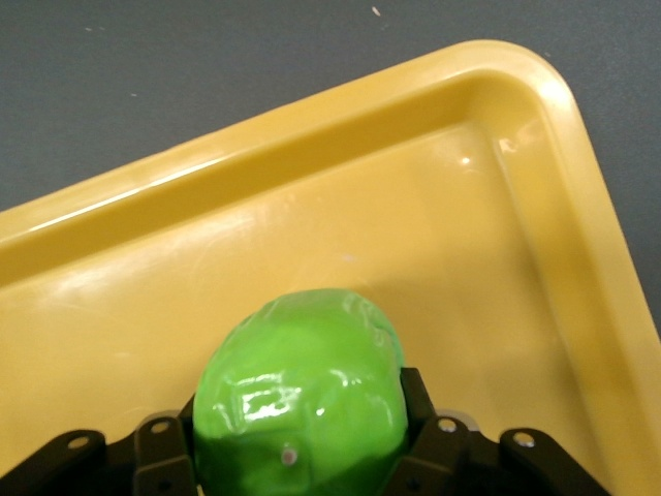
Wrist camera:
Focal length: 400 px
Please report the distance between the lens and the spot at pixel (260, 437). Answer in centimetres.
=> Along the camera's viewing axis, the spot at pixel (260, 437) is 10 centimeters out.
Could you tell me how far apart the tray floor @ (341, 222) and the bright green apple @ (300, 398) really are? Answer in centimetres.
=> The straight-line distance between the tray floor @ (341, 222) and the bright green apple @ (300, 398) is 9 centimeters.
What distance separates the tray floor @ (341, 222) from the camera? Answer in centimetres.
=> The depth of the tray floor @ (341, 222) is 18 centimeters.
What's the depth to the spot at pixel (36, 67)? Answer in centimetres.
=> In this image, the depth of the spot at pixel (36, 67) is roughly 19 centimeters.
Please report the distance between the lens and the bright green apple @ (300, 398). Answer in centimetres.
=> The camera is separated from the bright green apple @ (300, 398) by 10 centimeters.
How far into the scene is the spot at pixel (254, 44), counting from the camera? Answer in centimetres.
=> Relative to the camera, the spot at pixel (254, 44) sits at a depth of 19 centimeters.
